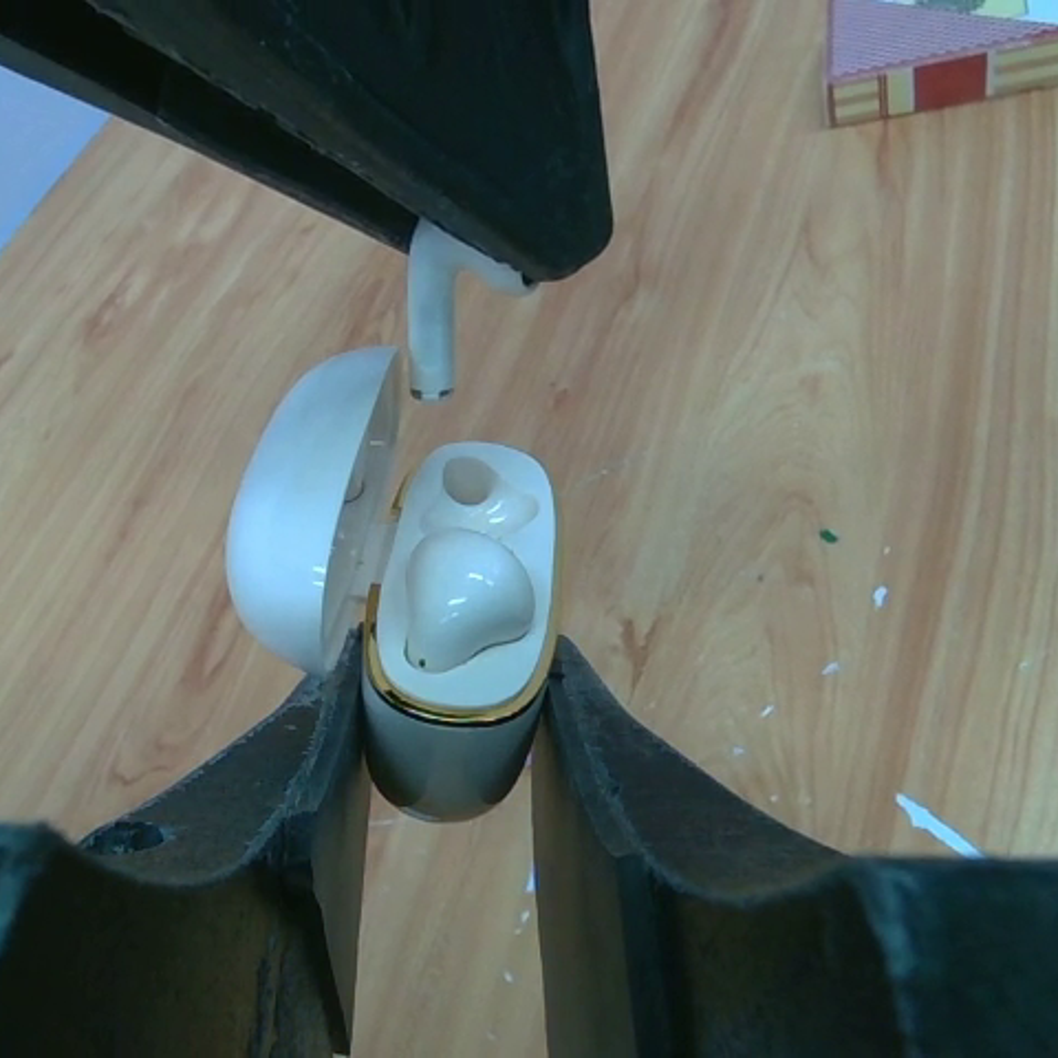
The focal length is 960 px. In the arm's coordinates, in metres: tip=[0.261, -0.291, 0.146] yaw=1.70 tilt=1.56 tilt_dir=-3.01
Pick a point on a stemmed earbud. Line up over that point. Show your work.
Stemmed earbud: at (433, 329)
Where the gripper would land: (460, 649)
Offset right in the image ≈ 0.013 m, ignoring height (the point only appears left of the landing spot because of the viewpoint)
Offset up in the image ≈ 0.024 m
Image right, in the arm's axes = (cos(yaw), sin(yaw)) = (cos(1.70), sin(1.70)) = (-0.129, 0.992)
Image up, in the arm's axes = (-sin(yaw), cos(yaw)) = (-0.992, -0.129)
Move = offset right · image right + offset up · image up = 0.013 · (-0.129, 0.992) + 0.024 · (-0.992, -0.129) = (-0.025, 0.010) m
Target = tip + move = (0.261, -0.291) + (-0.025, 0.010) = (0.236, -0.281) m
Distance to move = √((-0.025)² + 0.010²) = 0.027 m
Already lined up (within 0.02 m)? 0.027 ≥ 0.02, so no
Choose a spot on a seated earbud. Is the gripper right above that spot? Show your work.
Seated earbud: at (468, 598)
Where the gripper would land: (460, 649)
Offset right in the image ≈ 0.017 m
Offset up in the image ≈ -0.018 m, ignoring height (the point only appears above the landing spot because of the viewpoint)
Image right, in the arm's axes = (cos(yaw), sin(yaw)) = (cos(1.70), sin(1.70)) = (-0.129, 0.992)
Image up, in the arm's axes = (-sin(yaw), cos(yaw)) = (-0.992, -0.129)
Move = offset right · image right + offset up · image up = 0.017 · (-0.129, 0.992) + (-0.018) · (-0.992, -0.129) = (0.016, 0.019) m
Target = tip + move = (0.261, -0.291) + (0.016, 0.019) = (0.277, -0.272) m
Distance to move = √(0.016² + 0.019²) = 0.025 m
Lined up (within 0.02 m)? 0.025 ≥ 0.02, so no
